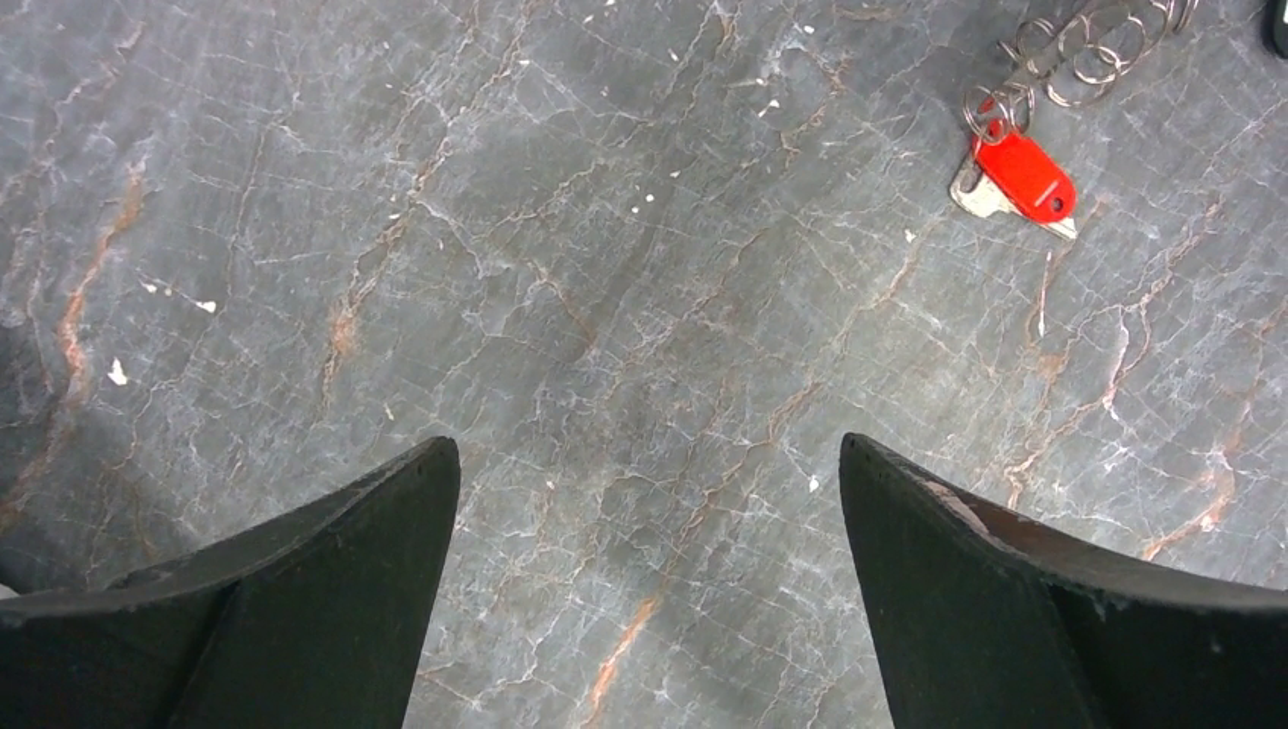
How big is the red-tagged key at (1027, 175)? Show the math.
Actual size ≈ 3.9 cm
Edges: (998, 142), (1064, 217)
Size in pixels = sqrt((1064 - 998)^2 + (217 - 142)^2) = 100 px
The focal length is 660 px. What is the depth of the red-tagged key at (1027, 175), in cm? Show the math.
Depth = focal length * actual size / size in pixels = 660 * 3.9 / 100 = 25.7 cm
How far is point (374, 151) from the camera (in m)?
0.259
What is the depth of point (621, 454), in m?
0.266
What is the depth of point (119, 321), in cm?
26.5
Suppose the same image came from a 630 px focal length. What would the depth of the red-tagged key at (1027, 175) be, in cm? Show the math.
Depth = focal length * actual size / size in pixels = 630 * 3.9 / 100 = 24.6 cm
